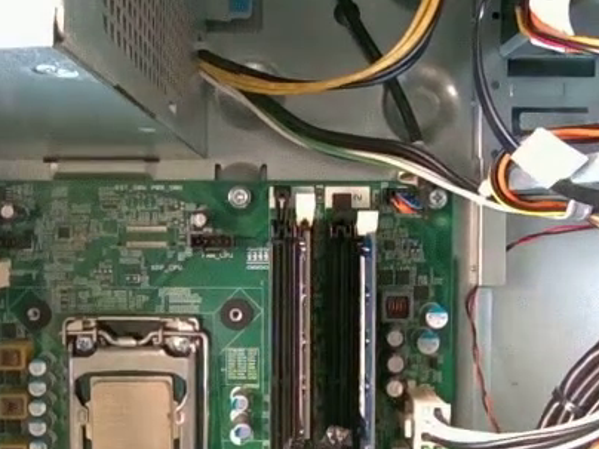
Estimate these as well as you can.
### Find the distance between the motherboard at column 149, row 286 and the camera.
8.5 in

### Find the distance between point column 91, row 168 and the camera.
8.6 in

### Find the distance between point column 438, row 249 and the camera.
8.7 in

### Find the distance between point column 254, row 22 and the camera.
9.0 in

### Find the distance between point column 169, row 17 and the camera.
6.0 in

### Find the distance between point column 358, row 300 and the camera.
7.9 in

